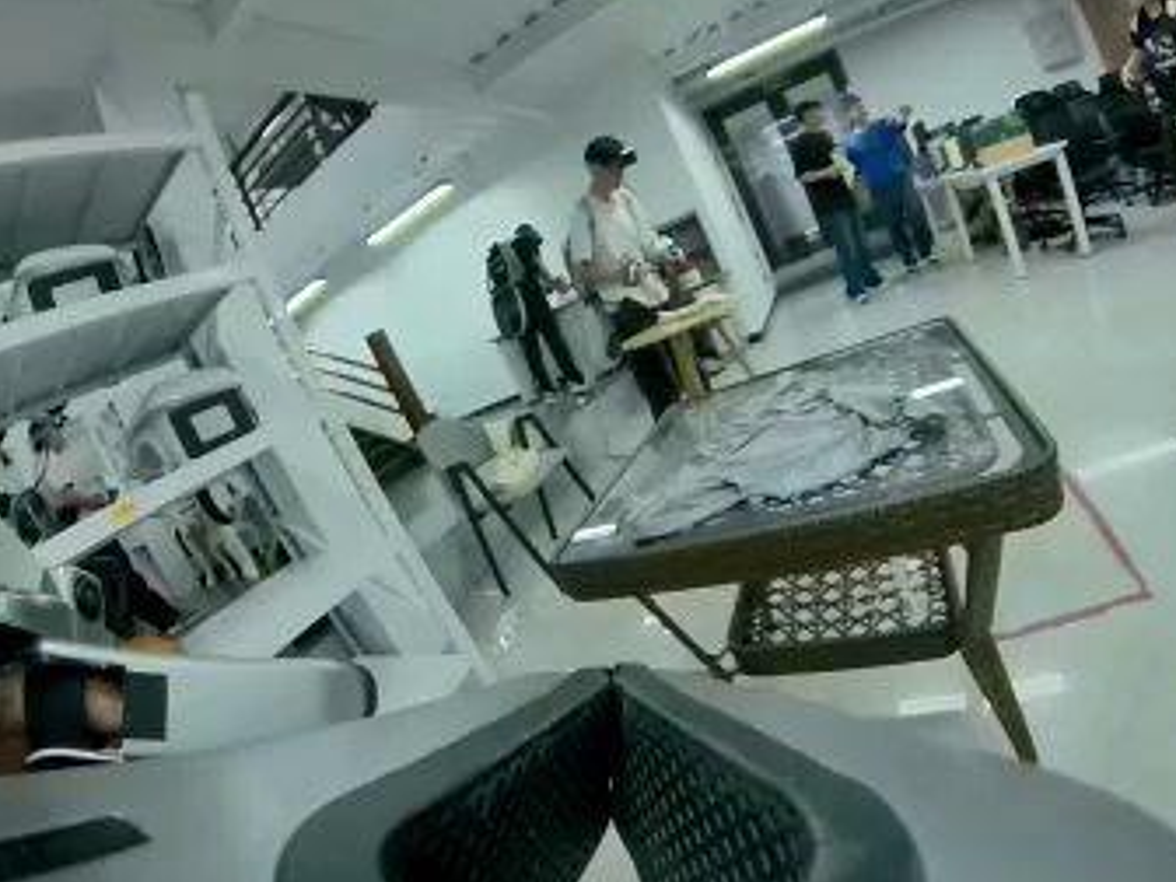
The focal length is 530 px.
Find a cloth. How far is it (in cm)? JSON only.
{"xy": [792, 442], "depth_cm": 70.0}
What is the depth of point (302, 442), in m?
1.69
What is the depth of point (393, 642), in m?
1.75
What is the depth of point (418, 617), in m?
1.88
